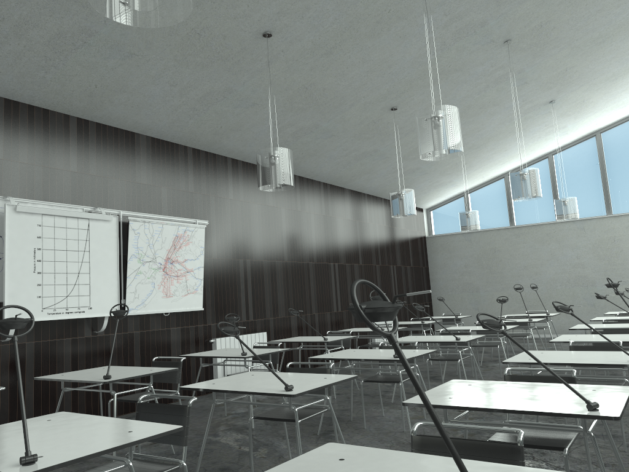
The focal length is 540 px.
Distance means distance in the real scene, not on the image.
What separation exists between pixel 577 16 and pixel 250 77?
4399 millimetres

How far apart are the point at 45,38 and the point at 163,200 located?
2.43 meters

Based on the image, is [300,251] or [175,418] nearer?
[175,418]

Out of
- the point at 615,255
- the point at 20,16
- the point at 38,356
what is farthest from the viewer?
the point at 615,255

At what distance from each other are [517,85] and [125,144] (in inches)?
235

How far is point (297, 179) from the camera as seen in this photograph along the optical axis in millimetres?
9336

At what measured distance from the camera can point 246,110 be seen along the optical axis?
689 cm

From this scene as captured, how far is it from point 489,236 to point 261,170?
353 inches

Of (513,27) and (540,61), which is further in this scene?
(540,61)

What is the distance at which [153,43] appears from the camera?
17.2 ft

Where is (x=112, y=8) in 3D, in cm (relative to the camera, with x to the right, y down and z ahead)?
(-77, -87, 208)

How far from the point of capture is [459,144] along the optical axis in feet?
14.1

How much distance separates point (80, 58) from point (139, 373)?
9.88 ft

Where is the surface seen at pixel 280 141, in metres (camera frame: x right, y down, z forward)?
(-0.50, -1.38, 7.96)

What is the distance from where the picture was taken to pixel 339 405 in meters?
5.87

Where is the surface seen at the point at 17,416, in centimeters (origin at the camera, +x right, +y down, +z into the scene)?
(-275, 167, 505)

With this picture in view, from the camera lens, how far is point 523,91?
349 inches

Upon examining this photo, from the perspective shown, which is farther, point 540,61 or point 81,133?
point 540,61

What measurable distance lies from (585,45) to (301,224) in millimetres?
5087

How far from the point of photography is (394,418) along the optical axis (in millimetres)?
5109

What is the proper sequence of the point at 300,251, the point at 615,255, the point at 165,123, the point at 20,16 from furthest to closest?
the point at 615,255 > the point at 300,251 > the point at 165,123 > the point at 20,16

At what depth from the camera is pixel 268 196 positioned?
8.59 metres

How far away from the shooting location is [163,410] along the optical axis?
2.78 m
